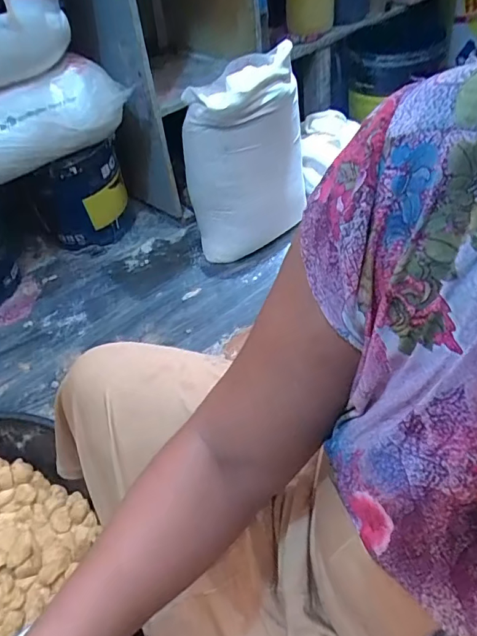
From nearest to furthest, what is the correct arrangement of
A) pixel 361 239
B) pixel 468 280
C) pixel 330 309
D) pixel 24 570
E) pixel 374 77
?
pixel 468 280 → pixel 361 239 → pixel 330 309 → pixel 24 570 → pixel 374 77

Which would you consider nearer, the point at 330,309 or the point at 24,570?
the point at 330,309

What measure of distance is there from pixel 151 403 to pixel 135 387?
1.00 inches

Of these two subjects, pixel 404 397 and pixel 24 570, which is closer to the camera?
pixel 404 397

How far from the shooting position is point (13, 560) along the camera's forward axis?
0.745 meters

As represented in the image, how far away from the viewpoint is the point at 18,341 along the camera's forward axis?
117.7cm

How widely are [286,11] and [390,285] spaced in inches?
50.57

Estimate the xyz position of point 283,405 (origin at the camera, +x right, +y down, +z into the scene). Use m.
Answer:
(0.030, 0.059, 0.314)

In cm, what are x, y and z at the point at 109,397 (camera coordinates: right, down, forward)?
(-13.3, 8.2, 48.6)

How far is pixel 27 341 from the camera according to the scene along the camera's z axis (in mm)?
1179

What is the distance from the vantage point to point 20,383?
108.8cm

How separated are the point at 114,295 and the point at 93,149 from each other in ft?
1.217

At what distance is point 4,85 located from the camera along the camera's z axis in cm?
93.9

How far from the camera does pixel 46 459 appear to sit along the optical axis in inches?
34.25

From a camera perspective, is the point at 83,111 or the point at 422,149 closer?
the point at 422,149

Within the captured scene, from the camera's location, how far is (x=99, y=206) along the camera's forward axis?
128.6 cm

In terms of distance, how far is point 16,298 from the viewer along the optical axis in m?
1.248

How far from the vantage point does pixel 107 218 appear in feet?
4.442

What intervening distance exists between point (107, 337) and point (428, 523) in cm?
101.1

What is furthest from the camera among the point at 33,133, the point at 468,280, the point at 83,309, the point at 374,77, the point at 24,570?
the point at 374,77

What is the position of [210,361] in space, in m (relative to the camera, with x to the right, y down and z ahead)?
(-0.033, 0.051, 0.547)

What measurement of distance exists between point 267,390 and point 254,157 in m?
0.880

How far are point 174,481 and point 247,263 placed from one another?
967 millimetres
